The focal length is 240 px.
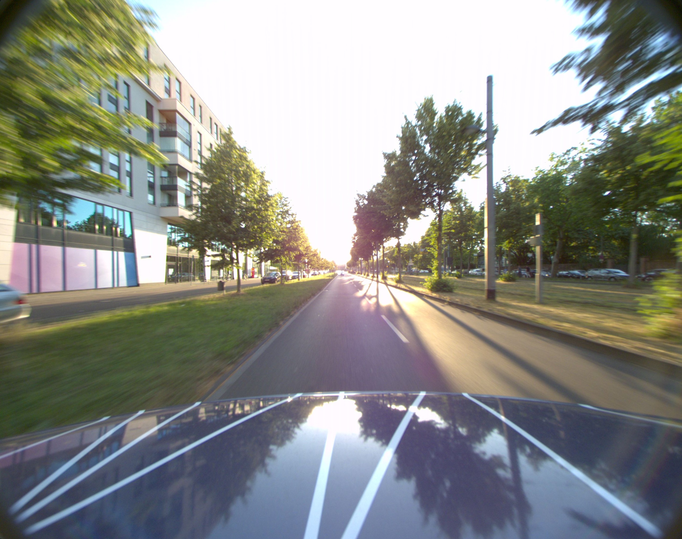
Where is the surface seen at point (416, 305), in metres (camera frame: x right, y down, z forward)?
(3.23, 1.45, 10.42)

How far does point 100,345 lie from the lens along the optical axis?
494 cm

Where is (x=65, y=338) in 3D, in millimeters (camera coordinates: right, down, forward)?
(-6183, 1468, 5349)

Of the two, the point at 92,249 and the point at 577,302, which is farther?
the point at 92,249

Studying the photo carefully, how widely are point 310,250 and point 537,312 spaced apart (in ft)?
96.9

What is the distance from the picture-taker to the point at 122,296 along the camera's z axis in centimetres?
1569

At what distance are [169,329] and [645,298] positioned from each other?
18665 millimetres

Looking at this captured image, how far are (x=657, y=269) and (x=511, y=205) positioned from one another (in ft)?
88.6

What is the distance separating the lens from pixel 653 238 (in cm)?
4002

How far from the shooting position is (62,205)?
590cm

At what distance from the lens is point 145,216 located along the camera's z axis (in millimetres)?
23360

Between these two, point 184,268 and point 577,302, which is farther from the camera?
point 184,268

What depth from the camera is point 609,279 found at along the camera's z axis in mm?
26943

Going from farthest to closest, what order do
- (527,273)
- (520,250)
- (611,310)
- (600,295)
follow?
(520,250), (527,273), (600,295), (611,310)

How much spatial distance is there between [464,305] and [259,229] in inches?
406

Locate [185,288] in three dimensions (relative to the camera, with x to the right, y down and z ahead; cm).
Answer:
(-1429, 151, 2176)

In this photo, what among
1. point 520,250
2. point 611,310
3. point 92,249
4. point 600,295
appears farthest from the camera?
point 520,250

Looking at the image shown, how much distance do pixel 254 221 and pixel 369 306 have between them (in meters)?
7.32

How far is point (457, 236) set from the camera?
103 feet

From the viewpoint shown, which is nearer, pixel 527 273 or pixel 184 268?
pixel 184 268

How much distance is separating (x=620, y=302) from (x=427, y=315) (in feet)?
27.6

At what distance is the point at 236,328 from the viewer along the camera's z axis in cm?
642

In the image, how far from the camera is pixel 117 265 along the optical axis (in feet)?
67.4
